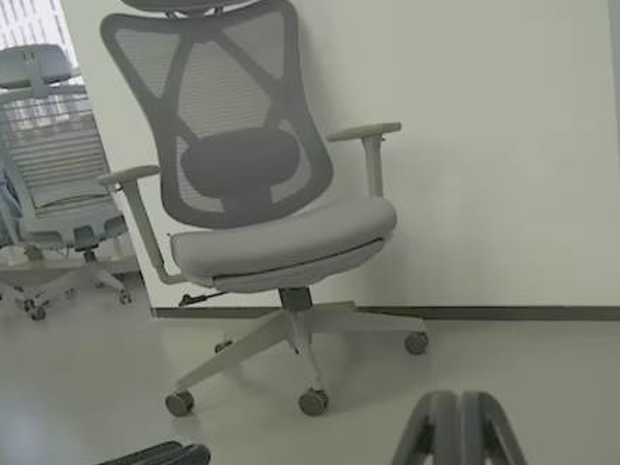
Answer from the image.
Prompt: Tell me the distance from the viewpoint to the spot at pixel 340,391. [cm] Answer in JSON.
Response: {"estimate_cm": 149}

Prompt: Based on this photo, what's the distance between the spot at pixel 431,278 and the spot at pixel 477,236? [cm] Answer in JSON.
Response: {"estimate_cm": 19}

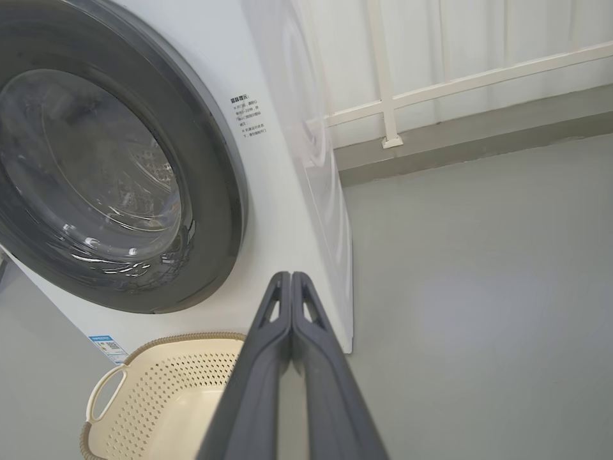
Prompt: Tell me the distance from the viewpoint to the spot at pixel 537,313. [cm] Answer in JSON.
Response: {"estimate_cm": 56}

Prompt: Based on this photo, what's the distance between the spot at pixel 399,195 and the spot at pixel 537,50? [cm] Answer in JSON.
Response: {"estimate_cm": 62}

